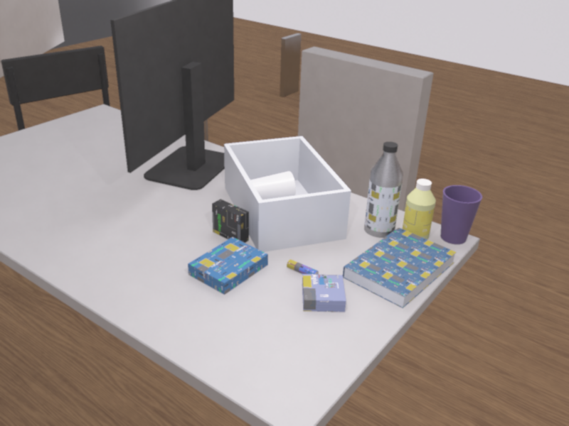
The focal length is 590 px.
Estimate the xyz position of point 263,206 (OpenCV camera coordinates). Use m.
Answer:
(-0.042, -0.012, 1.179)

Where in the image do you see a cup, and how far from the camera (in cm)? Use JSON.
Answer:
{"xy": [275, 186], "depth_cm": 136.8}

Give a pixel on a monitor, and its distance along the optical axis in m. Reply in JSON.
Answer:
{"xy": [174, 85], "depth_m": 1.393}

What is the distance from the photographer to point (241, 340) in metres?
1.000

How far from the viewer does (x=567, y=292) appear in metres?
2.528

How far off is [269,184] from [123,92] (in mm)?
381

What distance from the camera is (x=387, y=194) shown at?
124.3cm

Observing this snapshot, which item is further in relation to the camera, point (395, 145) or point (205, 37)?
point (205, 37)

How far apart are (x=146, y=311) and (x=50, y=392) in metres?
1.129

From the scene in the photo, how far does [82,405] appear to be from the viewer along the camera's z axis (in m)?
1.920

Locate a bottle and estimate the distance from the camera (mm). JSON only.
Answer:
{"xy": [384, 193], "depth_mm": 1242}

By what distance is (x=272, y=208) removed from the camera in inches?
46.75

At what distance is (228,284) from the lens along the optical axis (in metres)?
1.104

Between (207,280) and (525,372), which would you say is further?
(525,372)

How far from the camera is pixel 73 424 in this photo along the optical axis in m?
1.853

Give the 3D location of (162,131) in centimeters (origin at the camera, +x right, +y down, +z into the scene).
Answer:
(-28.7, -19.2, 138.5)

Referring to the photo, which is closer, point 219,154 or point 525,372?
point 219,154

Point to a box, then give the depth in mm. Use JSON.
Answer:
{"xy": [227, 265], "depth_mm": 1140}

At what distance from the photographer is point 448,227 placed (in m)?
1.268

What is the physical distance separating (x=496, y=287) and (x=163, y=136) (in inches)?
68.49

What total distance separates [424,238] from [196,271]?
0.501 metres
